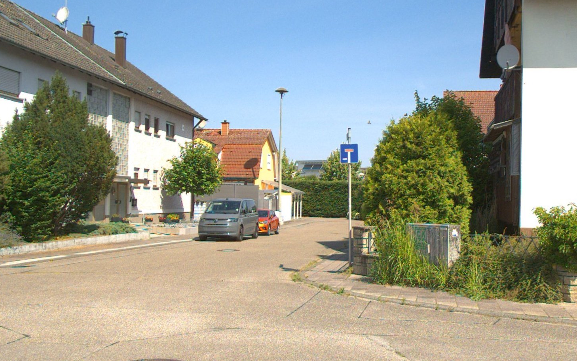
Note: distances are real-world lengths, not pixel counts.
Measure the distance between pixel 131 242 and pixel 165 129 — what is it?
44.0ft

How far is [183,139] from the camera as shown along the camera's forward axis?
40.4m

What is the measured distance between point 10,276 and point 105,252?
7196mm

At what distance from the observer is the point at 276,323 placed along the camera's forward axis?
27.2ft

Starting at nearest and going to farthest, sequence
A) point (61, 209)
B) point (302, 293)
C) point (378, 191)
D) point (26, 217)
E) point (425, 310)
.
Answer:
point (425, 310)
point (302, 293)
point (378, 191)
point (26, 217)
point (61, 209)

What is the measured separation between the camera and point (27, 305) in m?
9.63

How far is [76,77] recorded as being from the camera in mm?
27704

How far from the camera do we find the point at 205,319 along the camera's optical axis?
8.53 metres

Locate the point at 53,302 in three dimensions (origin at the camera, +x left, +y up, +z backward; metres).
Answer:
(3.54, -1.75, -9.88)

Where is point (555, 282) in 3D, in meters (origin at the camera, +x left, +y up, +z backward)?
(-4.17, -1.52, -9.74)

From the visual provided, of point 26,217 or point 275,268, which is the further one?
point 26,217

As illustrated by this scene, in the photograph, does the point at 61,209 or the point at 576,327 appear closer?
the point at 576,327

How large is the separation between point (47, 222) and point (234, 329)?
48.6ft

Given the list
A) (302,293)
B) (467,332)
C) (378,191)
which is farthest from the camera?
(378,191)

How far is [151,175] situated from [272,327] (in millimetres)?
28646

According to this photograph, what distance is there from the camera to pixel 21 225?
20043mm

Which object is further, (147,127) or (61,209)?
(147,127)

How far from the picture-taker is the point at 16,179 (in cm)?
1956

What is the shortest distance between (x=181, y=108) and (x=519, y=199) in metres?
25.4

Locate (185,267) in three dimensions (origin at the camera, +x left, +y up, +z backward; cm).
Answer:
(251, -202, -1578)

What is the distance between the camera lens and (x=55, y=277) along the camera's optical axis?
13509mm

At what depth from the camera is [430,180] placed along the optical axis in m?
16.8

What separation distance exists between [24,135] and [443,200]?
44.0 feet
